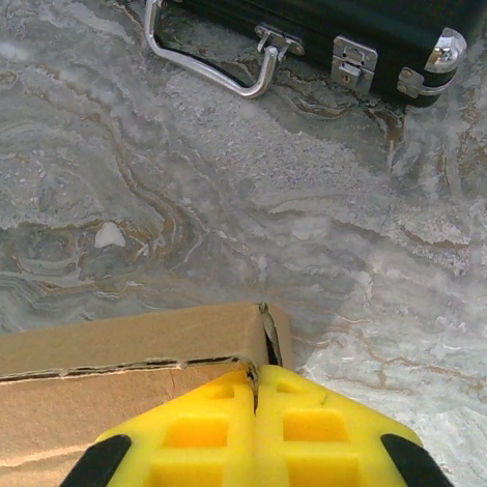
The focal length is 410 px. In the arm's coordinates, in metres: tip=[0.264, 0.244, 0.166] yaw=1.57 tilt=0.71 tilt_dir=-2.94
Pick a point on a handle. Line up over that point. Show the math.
Handle: at (189, 62)
Going straight down, the gripper lands at: (298, 361)
Offset right in the image ≈ -0.066 m
Offset up in the image ≈ 0.201 m
Image right, in the arm's axes = (cos(yaw), sin(yaw)) = (cos(1.57), sin(1.57)) = (0.001, 1.000)
Image up, in the arm's axes = (-sin(yaw), cos(yaw)) = (-1.000, 0.001)
Move = offset right · image right + offset up · image up = -0.066 · (0.001, 1.000) + 0.201 · (-1.000, 0.001) = (-0.201, -0.066) m
New position = tip + move = (0.264, 0.244) + (-0.201, -0.066) = (0.063, 0.178) m
Distance to move = √((-0.201)² + (-0.066)²) = 0.212 m
Lined up to begin with (within 0.02 m)? 0.212 ≥ 0.02, so no
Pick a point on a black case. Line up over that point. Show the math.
Black case: at (396, 44)
Going straight down, the gripper lands at: (298, 361)
Offset right in the image ≈ 0.062 m
Offset up in the image ≈ 0.160 m
Image right, in the arm's axes = (cos(yaw), sin(yaw)) = (cos(1.57), sin(1.57)) = (0.001, 1.000)
Image up, in the arm's axes = (-sin(yaw), cos(yaw)) = (-1.000, 0.001)
Move = offset right · image right + offset up · image up = 0.062 · (0.001, 1.000) + 0.160 · (-1.000, 0.001) = (-0.160, 0.062) m
New position = tip + move = (0.264, 0.244) + (-0.160, 0.062) = (0.104, 0.306) m
Distance to move = √((-0.160)² + 0.062²) = 0.172 m
Lined up to begin with (within 0.02 m)? 0.172 ≥ 0.02, so no
